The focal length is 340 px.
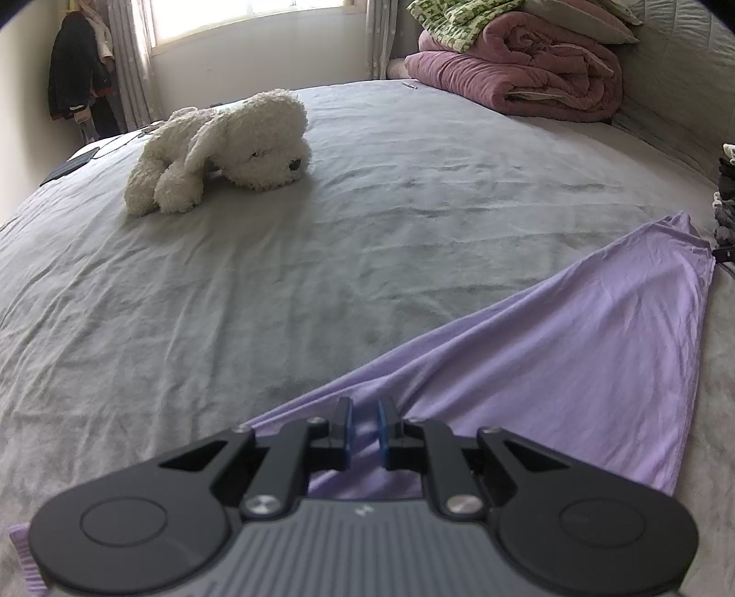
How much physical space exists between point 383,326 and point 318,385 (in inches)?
2.22

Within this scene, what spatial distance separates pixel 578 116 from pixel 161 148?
986 millimetres

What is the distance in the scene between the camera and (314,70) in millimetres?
1765

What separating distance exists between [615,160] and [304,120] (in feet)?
1.84

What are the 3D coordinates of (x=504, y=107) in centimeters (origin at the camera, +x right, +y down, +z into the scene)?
(34.0, -52.2, 66.0)

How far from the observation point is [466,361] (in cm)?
18.5

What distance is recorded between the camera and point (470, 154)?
439mm

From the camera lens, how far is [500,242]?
0.28 meters

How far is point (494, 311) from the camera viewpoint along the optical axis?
217 mm

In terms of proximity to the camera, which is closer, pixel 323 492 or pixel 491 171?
pixel 323 492

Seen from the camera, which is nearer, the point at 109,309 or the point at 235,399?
the point at 235,399

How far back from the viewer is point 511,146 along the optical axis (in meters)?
0.47

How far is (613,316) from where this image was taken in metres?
0.20

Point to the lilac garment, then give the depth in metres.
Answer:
(573, 340), 0.189 metres

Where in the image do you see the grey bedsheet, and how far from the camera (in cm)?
[321, 239], 28.7 cm

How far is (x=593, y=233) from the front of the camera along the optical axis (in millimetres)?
290

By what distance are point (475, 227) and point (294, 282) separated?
6.70 inches

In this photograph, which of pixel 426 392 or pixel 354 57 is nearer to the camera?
pixel 426 392

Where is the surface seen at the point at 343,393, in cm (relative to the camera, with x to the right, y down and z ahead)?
(-1.0, 3.6, 17.5)
